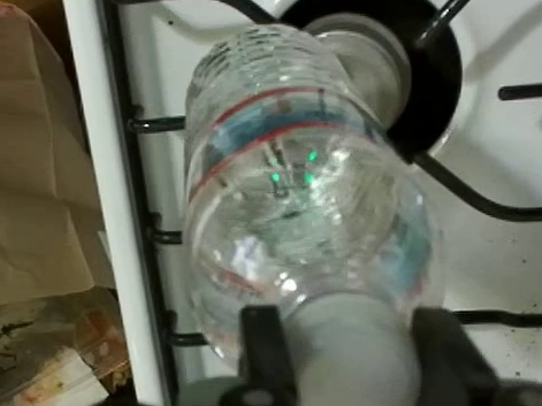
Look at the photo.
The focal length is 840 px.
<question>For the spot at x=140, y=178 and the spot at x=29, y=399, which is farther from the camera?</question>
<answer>the spot at x=29, y=399</answer>
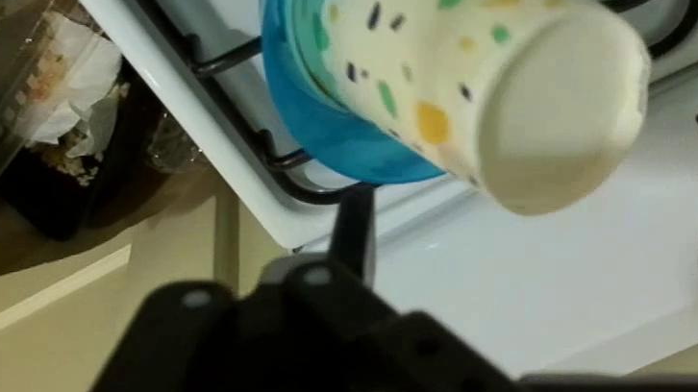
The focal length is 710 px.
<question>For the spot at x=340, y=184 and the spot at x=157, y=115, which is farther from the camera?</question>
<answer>the spot at x=157, y=115</answer>
